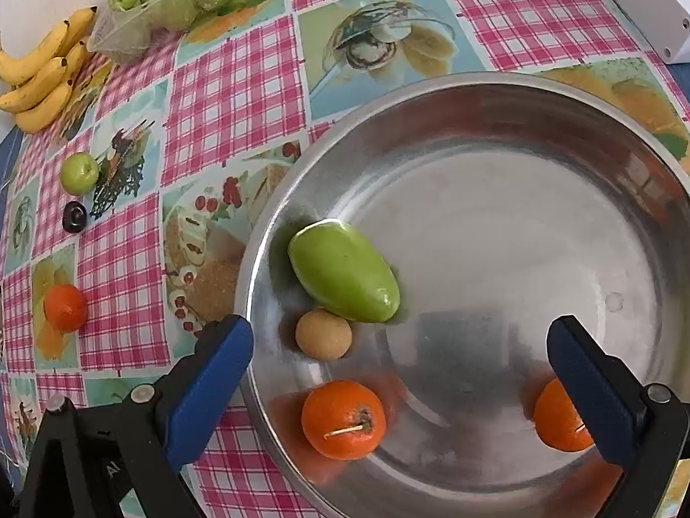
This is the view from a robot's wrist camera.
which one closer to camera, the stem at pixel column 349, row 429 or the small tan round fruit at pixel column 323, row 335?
the stem
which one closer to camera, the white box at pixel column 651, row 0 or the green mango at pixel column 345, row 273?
the green mango
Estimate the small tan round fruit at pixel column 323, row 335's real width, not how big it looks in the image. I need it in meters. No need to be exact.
roughly 0.03 meters
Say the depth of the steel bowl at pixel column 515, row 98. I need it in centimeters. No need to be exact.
roughly 17 centimeters
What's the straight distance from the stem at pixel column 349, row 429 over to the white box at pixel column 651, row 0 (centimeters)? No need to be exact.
roughly 33 centimeters
